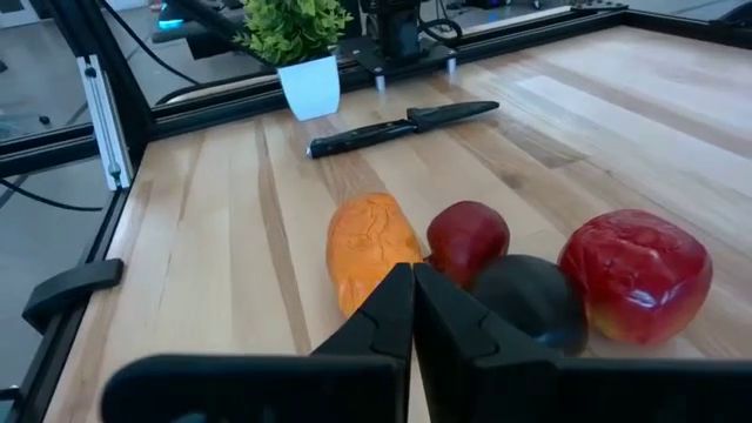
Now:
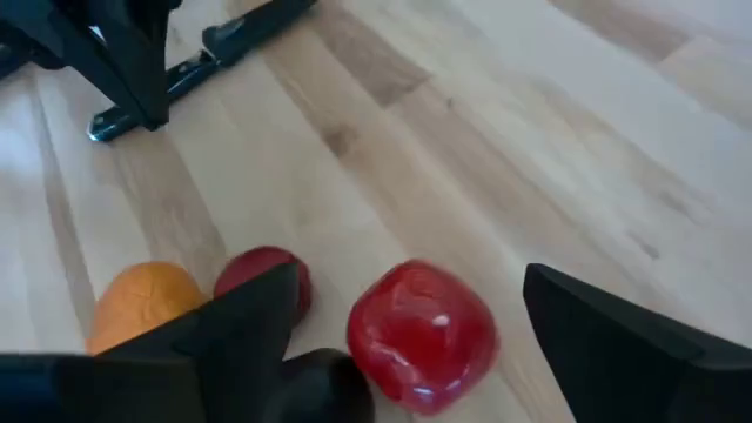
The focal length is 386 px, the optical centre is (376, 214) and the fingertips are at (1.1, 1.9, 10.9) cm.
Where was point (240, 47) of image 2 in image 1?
[433, 122]
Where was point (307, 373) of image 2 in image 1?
[535, 260]
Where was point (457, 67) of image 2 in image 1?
[611, 155]
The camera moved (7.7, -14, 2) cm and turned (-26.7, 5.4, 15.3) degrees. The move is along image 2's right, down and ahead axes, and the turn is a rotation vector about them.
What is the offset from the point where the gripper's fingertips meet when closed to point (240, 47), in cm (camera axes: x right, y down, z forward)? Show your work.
Same point in image 1: (433, 122)
Lens distortion: small
Corrected for the turn = (433, 122) rotated by (26.7, -5.4, -15.3) degrees = (345, -118)
Parallax in y = -118 − 47 = -165 px
Pixels from centre = -118 − 214 = -332 px
Depth = (focal length × move down − pixels from centre × move ahead) / parallax = (386 × (-14) − (-332) × 2) / (-165) = (-5404 − (-664)) / (-165) = -4740 / (-165) = 28.7 cm
Right of the camera = (x − centre x) × depth / focal length = (240 − 376) × 28.7 / 386 = -10.1 cm
Down from the camera = (y − centre y) × depth / focal length = (47 − 214) × 28.7 / 386 = -12.4 cm
From the fingertips = (right, down, depth) − fingertips = (-10.1, -12.4, 28.7) − (1.1, 1.9, 10.9) = (-11.2, -14.3, 17.8) cm
Between the fingers? no
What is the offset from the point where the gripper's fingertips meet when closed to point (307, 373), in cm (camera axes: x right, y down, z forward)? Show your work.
Same point in image 1: (535, 260)
Lens distortion: small
Corrected for the turn = (535, 260) rotated by (26.7, -5.4, -15.3) degrees = (486, 36)
Parallax in y = 36 − 373 = -337 px
Pixels from centre = 36 − 214 = -178 px
Depth = (focal length × move down − pixels from centre × move ahead) / parallax = (386 × (-14) − (-178) × 2) / (-337) = (-5404 − (-356)) / (-337) = -5048 / (-337) = 15.0 cm
Right of the camera = (x − centre x) × depth / focal length = (307 − 376) × 15.0 / 386 = -2.7 cm
Down from the camera = (y − centre y) × depth / focal length = (373 − 214) × 15.0 / 386 = 6.2 cm
From the fingertips = (right, down, depth) − fingertips = (-2.7, 6.2, 15.0) − (1.1, 1.9, 10.9) = (-3.8, 4.3, 4.1) cm
Between the fingers? no
